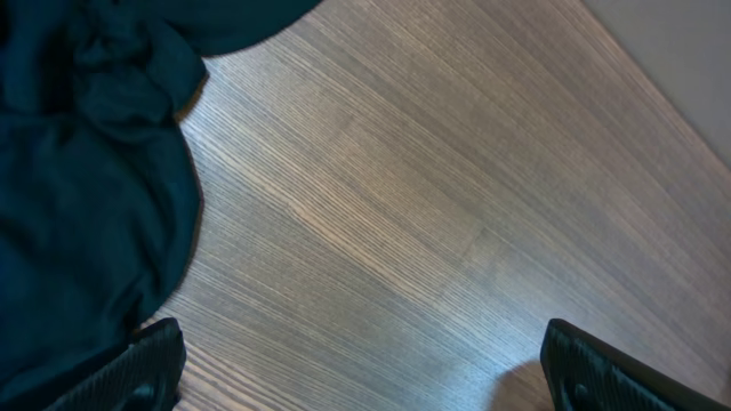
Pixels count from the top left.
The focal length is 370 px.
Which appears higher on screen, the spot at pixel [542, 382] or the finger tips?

The finger tips

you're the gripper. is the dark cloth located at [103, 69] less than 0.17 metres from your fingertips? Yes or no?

No

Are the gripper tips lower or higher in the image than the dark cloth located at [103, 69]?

Lower

